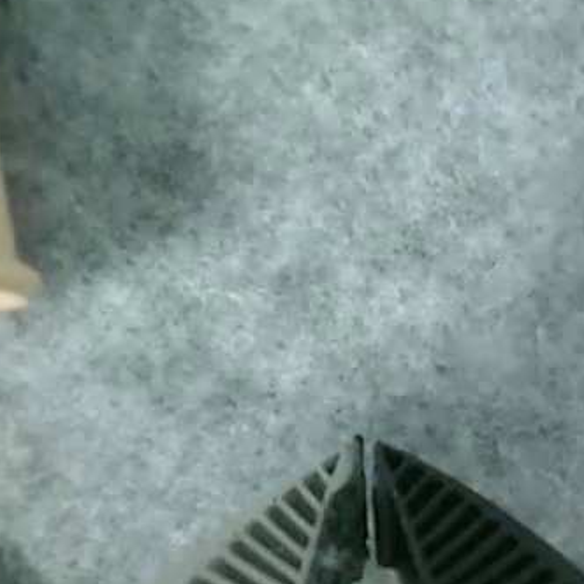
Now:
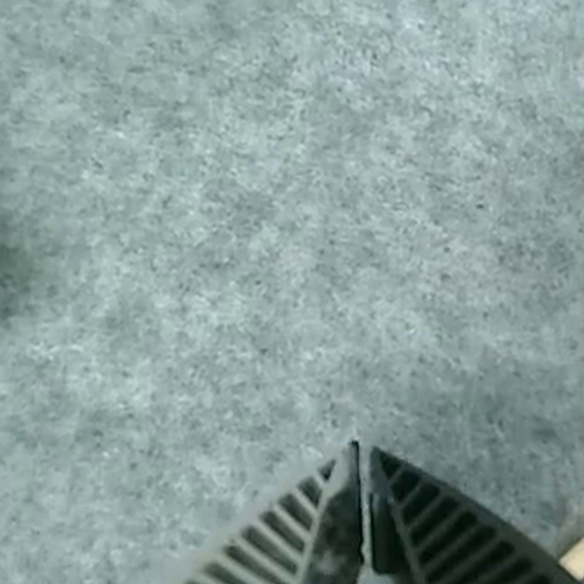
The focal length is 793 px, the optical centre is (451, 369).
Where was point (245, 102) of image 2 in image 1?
[521, 63]
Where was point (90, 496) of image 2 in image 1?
[203, 472]
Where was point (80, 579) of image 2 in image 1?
[164, 555]
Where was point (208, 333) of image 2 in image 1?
[387, 329]
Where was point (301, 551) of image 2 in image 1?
on the gripper
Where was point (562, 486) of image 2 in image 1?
out of view
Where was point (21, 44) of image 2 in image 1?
out of view
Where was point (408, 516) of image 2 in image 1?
on the gripper
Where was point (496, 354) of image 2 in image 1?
out of view
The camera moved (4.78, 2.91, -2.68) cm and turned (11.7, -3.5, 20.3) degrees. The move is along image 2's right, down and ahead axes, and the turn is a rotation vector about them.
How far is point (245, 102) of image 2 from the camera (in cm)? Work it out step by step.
In image 1: (521, 63)
Lens distortion: small
Corrected for the turn = (521, 63) rotated by (-11.7, 3.5, -20.3) degrees = (486, 221)
Shift in x = 486 - 245 = 241 px
Pixels from centre = 486 - 451 = 35 px
Depth = (focal length * move right - pixels from centre * move ahead) / shift = (793 * 4.78 - 35 * (-2.68)) / 241 = (3790.54 - (-93.8)) / 241 = 3884.34 / 241 = 16.1 cm
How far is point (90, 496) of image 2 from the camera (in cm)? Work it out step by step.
In image 1: (203, 472)
Lens distortion: small
Corrected for the turn = (203, 472) rotated by (-11.7, 3.5, -20.3) degrees = (324, 714)
Shift in x = 324 - 90 = 234 px
Pixels from centre = 324 - 451 = -127 px
Depth = (focal length * move right - pixels from centre * move ahead) / shift = (793 * 4.78 - (-127) * (-2.68)) / 234 = (3790.54 - 340.36) / 234 = 3450.18 / 234 = 14.7 cm
